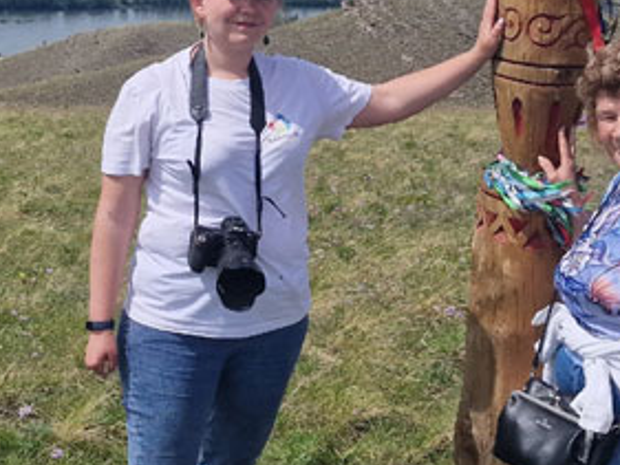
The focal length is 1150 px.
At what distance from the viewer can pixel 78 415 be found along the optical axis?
6374mm

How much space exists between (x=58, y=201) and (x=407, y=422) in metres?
6.67

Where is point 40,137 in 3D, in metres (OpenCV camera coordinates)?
(-3.97, -1.42, 17.27)

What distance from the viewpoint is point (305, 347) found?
25.7 feet

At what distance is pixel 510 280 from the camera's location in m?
3.92

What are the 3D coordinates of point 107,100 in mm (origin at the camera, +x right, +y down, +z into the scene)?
(-9713, -6396, 55618)

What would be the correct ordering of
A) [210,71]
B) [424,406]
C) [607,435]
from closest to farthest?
[607,435]
[210,71]
[424,406]

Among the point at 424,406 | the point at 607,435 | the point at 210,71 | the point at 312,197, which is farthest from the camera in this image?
the point at 312,197

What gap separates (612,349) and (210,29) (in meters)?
1.63

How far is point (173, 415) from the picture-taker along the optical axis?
3.90 m

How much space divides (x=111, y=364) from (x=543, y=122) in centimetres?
172

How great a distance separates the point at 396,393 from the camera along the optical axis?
714cm

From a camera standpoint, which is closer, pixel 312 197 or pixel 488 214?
pixel 488 214

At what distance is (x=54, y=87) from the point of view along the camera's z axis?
60510mm

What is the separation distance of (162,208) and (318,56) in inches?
2365

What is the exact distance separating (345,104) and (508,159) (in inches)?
23.5

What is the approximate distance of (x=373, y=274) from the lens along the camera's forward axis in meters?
9.66

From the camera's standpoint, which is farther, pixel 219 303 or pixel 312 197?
pixel 312 197

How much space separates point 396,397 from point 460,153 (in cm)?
939

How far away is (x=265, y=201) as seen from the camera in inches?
149

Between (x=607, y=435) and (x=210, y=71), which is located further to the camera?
(x=210, y=71)

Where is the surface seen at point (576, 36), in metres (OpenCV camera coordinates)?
(0.88, -0.65, 3.72)

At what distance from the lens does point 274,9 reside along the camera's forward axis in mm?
3866
